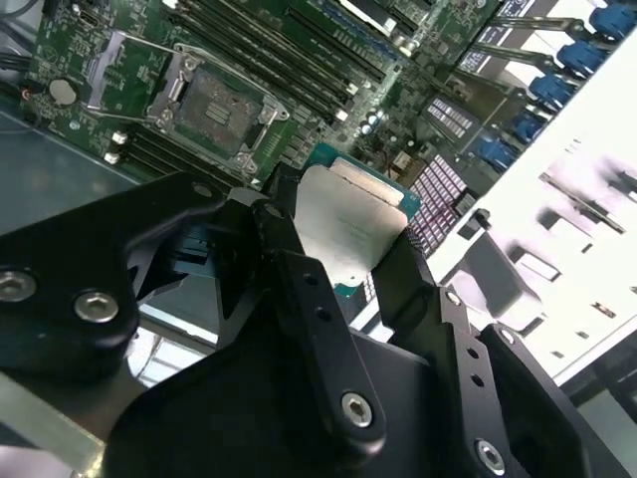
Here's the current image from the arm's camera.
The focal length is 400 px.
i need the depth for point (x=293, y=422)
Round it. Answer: 0.07 meters.
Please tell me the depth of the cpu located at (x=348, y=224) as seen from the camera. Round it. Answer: 0.15 meters.
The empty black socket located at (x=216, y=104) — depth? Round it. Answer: 0.33 meters.
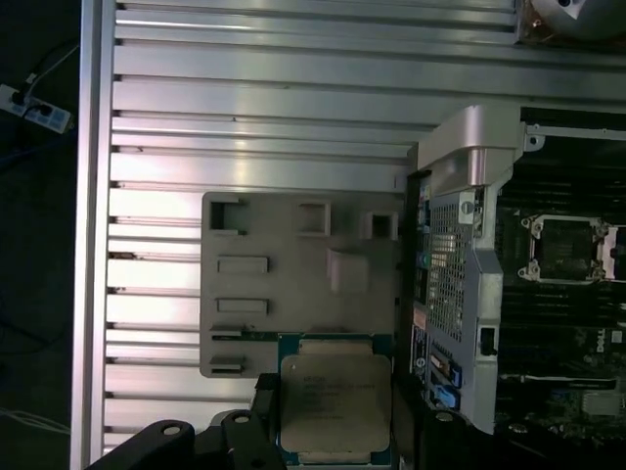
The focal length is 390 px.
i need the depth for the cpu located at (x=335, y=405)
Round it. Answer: 0.15 meters.
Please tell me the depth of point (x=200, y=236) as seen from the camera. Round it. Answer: 0.44 meters.
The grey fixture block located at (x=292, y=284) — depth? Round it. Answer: 0.43 meters.
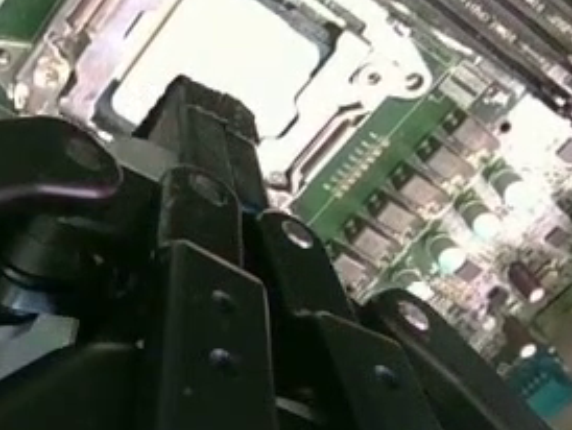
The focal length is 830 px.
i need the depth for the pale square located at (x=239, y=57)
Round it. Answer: 0.21 meters.
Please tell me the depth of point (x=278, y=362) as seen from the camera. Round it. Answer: 0.11 meters.
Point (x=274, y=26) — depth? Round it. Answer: 0.21 meters.
